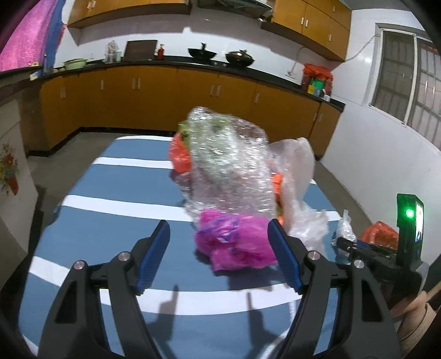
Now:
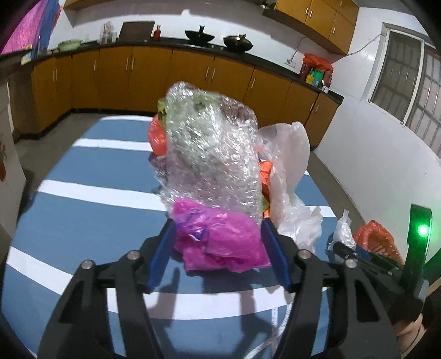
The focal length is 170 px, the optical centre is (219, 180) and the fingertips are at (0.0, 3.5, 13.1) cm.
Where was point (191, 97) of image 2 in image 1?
[210, 120]
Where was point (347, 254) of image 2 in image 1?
[348, 246]
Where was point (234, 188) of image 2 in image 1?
[251, 198]
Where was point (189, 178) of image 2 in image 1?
[212, 191]
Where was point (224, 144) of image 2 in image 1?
[241, 160]
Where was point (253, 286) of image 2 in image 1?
[272, 282]
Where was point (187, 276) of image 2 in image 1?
[214, 276]
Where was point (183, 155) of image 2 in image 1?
[206, 171]
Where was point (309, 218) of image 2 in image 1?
[317, 219]
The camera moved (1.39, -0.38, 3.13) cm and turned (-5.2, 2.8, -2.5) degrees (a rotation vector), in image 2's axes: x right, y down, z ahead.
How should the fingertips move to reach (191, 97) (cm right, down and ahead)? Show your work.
Match in image 1: (210, 120)
Lens distortion: too large to triangulate
Depth by eye ≈ 18.9 cm
Right of the camera ≈ -3.4 cm
Down from the camera ≈ -10.3 cm
From the fingertips = (right, down, depth) - fingertips = (-3.4, -10.3, 18.9) - (0.0, 3.5, 13.1) = (-3.4, -13.8, 5.8) cm
If I closed now, would that point be between the fingertips? no
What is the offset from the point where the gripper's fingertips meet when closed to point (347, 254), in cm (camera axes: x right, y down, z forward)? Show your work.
Match in image 1: (348, 246)
Lens distortion: too large to triangulate
Depth by eye ≈ 15.8 cm
Right of the camera ≈ 16.7 cm
Down from the camera ≈ 9.7 cm
From the fingertips = (right, down, depth) - fingertips = (16.7, 9.7, 15.8) - (0.0, 3.5, 13.1) = (16.7, 6.2, 2.7) cm
If I closed now, would that point be between the fingertips? no
